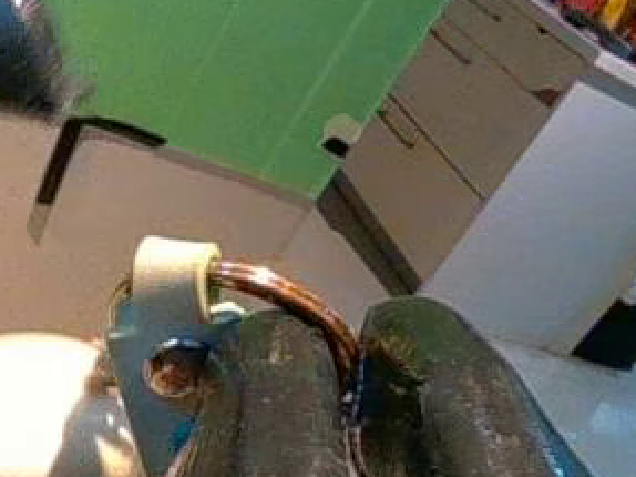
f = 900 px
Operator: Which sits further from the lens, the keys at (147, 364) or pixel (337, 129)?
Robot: The more distant is pixel (337, 129).
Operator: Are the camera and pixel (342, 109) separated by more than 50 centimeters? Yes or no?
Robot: Yes.
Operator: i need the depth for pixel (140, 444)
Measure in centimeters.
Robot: Depth: 10.6 centimeters.
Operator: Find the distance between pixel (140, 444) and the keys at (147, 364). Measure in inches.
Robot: approx 0.5 inches
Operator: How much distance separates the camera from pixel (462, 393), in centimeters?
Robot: Pixel (462, 393) sits about 7.5 centimeters away.
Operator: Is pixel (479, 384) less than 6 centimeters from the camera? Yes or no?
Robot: No.
